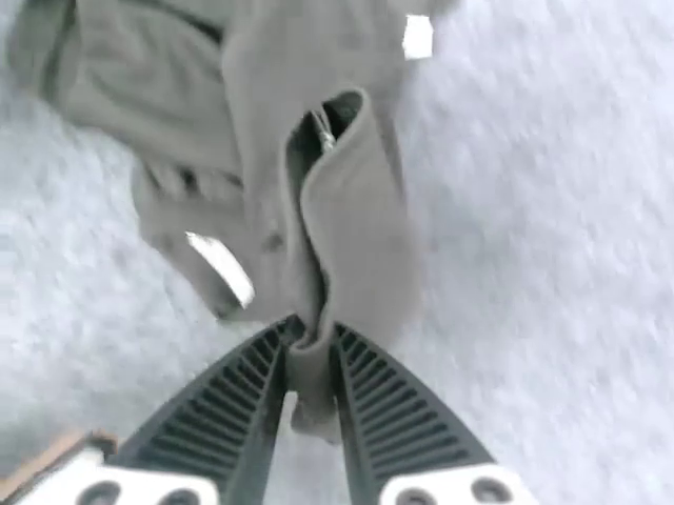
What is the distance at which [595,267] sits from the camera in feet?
1.01

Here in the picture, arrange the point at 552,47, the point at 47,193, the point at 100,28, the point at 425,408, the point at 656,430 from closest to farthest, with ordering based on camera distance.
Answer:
the point at 425,408 → the point at 100,28 → the point at 47,193 → the point at 552,47 → the point at 656,430

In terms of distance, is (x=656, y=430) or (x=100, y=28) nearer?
(x=100, y=28)

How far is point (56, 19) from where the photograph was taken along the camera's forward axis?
217 mm

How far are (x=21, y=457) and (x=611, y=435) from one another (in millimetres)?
358

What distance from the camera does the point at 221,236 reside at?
0.24m

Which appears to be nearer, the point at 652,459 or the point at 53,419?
the point at 53,419

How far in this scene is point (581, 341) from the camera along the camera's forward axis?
310mm

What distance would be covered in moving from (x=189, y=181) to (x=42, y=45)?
3.51 inches

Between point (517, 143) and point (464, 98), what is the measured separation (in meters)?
0.04

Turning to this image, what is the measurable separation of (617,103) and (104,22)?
11.43 inches

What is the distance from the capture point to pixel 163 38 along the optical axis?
214 millimetres

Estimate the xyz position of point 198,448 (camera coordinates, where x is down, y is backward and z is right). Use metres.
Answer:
(0.034, -0.083, -0.026)

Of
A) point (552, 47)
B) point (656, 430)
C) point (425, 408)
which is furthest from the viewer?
point (656, 430)

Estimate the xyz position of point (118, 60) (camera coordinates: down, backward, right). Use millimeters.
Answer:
(-84, -208, -100)

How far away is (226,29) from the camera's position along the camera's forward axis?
0.21 m

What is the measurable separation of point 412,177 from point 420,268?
0.178 ft

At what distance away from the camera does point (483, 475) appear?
7.5 cm

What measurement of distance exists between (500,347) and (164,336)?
0.655 ft

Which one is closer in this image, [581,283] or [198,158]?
[198,158]

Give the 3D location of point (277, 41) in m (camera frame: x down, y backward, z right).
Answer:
(-0.094, -0.212, -0.031)

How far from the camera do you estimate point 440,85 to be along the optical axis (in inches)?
10.75

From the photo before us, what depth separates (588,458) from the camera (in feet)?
1.05
